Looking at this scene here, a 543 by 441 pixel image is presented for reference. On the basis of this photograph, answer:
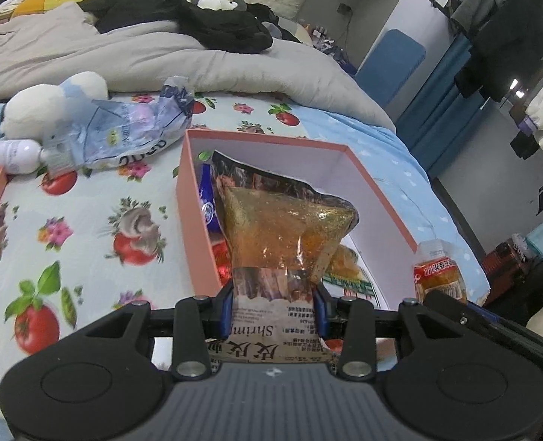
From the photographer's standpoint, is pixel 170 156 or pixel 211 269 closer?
pixel 211 269

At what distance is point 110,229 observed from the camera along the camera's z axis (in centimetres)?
36.2

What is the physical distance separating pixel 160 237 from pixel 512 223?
231.0 centimetres

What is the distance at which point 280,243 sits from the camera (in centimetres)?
13.9

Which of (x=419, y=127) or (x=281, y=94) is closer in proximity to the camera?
(x=281, y=94)

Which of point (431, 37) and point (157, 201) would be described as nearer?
point (157, 201)

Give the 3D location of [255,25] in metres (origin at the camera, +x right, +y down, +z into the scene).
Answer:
(-0.060, -0.685, 0.816)

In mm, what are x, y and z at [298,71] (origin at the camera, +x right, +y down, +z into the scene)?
(82, -460, 780)

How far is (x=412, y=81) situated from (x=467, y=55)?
577 millimetres

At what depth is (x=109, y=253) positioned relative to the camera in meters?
0.339

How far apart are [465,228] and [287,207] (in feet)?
7.917

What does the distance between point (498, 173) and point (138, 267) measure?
2.371 m

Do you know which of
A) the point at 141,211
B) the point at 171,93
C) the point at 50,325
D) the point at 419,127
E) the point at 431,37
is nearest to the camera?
the point at 50,325

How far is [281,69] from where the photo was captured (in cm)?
74.3

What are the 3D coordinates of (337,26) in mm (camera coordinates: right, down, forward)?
(507, -1498, 1754)

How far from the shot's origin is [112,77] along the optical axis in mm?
499

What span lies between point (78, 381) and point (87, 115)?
20.13 inches

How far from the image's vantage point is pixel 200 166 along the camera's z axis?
436mm

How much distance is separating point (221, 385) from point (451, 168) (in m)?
2.576

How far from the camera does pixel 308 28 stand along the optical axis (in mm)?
1711

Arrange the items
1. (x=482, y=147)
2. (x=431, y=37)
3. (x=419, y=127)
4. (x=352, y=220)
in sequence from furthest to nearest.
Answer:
1. (x=419, y=127)
2. (x=482, y=147)
3. (x=431, y=37)
4. (x=352, y=220)

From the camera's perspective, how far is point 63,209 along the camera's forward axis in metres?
0.345

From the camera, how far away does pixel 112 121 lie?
0.441 metres
